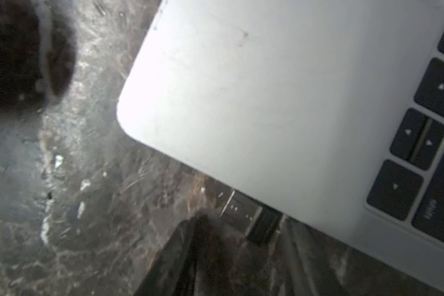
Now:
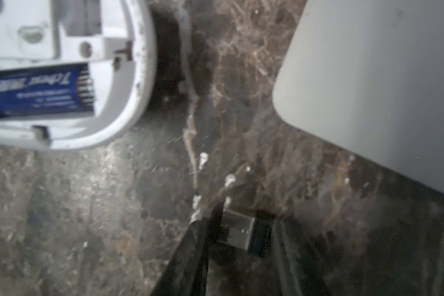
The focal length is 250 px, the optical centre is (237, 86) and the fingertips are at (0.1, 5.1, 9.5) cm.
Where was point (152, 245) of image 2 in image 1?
out of view
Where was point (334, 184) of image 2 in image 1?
[190, 192]
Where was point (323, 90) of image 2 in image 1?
[171, 102]
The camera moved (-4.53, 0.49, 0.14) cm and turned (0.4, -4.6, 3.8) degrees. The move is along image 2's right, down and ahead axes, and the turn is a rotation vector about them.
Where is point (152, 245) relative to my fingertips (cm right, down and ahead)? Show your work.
Same point in image 1: out of view, so can't triangulate
Estimated depth ≈ 10.1 cm
Right of the camera ≈ -3.4 cm
Down from the camera ≈ 6.0 cm
Offset = (right, down, depth) − fingertips = (-3.4, 6.0, 10.1) − (0.1, 5.1, 9.5) = (-3.5, 0.9, 0.6) cm
Would the fingertips close on that exact spot? maybe
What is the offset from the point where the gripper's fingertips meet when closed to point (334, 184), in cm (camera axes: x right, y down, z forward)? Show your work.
Same point in image 1: (190, 192)
Lens distortion: small
Without the rotation = (190, 192) rotated by (-0.4, 4.6, -3.8) degrees = (217, 195)
Parallax in x = 217 − 334 = -117 px
Pixels from centre = 217 − 237 = -20 px
Depth = (focal length × move right − pixels from centre × move ahead) / parallax = (250 × (-4.53) − (-20) × 0.14) / (-117) = (-1132.5 − (-2.8)) / (-117) = -1129.7 / (-117) = 9.7 cm
Right of the camera ≈ 3.8 cm
Down from the camera ≈ 3.5 cm
Offset = (right, down, depth) − fingertips = (3.8, 3.5, 9.7) − (0.1, 5.1, 9.5) = (3.7, -1.6, 0.2) cm
Would the fingertips close on that exact spot? maybe
